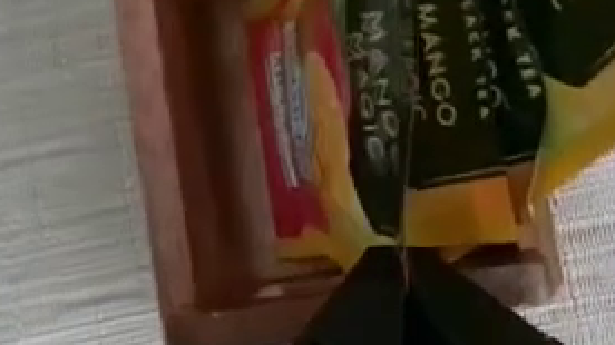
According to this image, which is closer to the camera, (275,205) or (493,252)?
(493,252)

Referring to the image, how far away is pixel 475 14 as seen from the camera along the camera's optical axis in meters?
0.120

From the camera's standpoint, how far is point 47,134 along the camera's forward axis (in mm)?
198

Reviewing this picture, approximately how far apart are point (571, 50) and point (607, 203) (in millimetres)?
83

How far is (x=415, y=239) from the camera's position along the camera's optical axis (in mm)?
126

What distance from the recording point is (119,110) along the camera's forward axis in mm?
196

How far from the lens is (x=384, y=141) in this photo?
0.395 ft

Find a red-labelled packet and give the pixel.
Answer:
(290, 114)

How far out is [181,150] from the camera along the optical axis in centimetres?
14.8

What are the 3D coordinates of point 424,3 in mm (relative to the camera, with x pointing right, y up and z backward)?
(20, 29, -124)

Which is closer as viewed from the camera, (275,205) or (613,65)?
(613,65)

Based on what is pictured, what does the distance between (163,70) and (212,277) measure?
4.3 centimetres

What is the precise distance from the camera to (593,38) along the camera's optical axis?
4.20 inches

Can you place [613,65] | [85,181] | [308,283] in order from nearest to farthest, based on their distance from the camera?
[613,65], [308,283], [85,181]

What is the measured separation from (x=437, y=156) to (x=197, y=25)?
0.068 metres

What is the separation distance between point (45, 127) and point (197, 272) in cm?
8.0

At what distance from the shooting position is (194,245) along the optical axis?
0.144 meters

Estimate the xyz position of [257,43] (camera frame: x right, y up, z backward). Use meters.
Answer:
(-0.010, 0.027, -0.152)
